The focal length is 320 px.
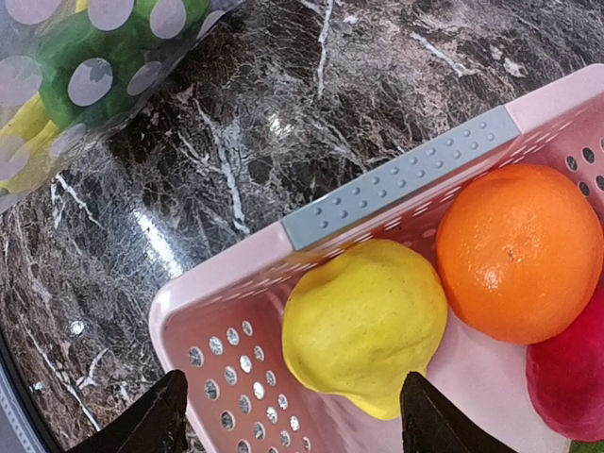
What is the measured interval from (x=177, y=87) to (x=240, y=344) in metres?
0.181

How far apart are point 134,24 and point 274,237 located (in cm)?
13.3

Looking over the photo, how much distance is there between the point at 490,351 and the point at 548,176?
0.103 metres

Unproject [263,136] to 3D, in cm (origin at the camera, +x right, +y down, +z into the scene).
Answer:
(-1.8, -5.5, 19.1)

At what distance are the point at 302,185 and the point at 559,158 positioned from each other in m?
0.144

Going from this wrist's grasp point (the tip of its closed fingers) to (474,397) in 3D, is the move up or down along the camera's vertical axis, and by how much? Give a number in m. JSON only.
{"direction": "down", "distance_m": 0.045}

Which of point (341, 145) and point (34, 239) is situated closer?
point (341, 145)

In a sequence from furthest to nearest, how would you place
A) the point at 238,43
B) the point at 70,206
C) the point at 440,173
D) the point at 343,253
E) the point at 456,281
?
the point at 70,206, the point at 238,43, the point at 343,253, the point at 456,281, the point at 440,173

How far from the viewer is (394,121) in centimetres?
17.1

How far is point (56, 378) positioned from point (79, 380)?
1.77 inches

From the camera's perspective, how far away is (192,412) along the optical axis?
10.1cm

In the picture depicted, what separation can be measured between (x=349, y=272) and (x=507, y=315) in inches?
2.43

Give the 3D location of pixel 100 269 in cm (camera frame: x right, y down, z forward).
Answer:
(-15.2, 3.3, 22.2)

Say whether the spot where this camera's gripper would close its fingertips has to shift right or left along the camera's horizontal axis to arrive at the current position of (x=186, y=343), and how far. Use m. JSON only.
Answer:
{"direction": "left", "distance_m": 0.042}

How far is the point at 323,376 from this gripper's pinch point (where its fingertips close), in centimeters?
1.9

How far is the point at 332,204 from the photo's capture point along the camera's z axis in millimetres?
93

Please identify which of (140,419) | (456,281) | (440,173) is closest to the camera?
(140,419)

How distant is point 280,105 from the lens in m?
0.189

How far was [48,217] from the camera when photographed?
0.247 meters

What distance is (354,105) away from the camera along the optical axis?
177 mm

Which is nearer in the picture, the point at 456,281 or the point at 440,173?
the point at 440,173

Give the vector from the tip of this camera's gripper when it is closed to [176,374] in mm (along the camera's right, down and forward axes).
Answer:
(-36, -7, -5)

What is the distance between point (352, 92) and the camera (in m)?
0.178

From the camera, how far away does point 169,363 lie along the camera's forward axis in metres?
0.105

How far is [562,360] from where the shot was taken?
9.6cm

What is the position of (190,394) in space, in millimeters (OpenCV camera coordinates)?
(-37, 61, 103)

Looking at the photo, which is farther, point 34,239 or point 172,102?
point 34,239
